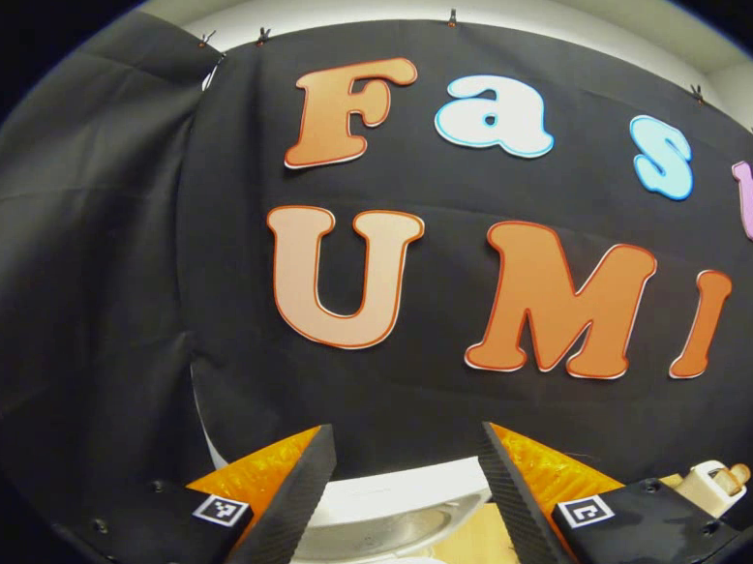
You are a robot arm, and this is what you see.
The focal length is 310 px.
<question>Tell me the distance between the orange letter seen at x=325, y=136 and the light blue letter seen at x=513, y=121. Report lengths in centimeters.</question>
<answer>37.5cm</answer>
